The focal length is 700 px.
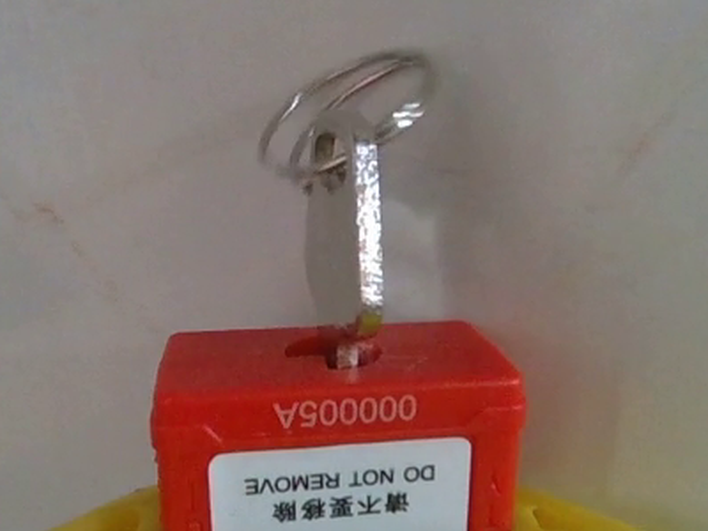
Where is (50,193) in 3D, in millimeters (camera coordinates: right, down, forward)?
(-54, -13, 121)

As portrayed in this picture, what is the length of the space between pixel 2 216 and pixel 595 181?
10.6 cm

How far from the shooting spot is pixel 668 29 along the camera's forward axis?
0.073 m

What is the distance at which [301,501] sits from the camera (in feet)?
0.228

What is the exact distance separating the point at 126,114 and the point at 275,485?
6.7 cm

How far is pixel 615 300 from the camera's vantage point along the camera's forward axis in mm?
82

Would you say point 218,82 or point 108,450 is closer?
point 218,82

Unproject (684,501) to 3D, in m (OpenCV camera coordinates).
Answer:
(0.039, 0.028, 0.084)

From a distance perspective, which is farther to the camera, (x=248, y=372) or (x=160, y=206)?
(x=160, y=206)

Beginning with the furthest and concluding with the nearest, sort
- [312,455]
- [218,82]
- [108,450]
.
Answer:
[108,450] → [218,82] → [312,455]

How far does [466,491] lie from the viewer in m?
0.072

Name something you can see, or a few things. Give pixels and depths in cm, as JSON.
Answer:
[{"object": "small red padlock", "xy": [335, 512], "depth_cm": 7.0}, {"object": "key", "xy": [365, 229], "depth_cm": 7.4}]

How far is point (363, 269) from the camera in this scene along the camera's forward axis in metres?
0.073

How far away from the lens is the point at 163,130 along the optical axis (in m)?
0.106

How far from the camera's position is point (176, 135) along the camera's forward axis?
4.16 inches

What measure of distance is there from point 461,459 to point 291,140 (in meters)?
0.049

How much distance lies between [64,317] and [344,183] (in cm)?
7.5

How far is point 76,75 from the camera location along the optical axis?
11.2 centimetres
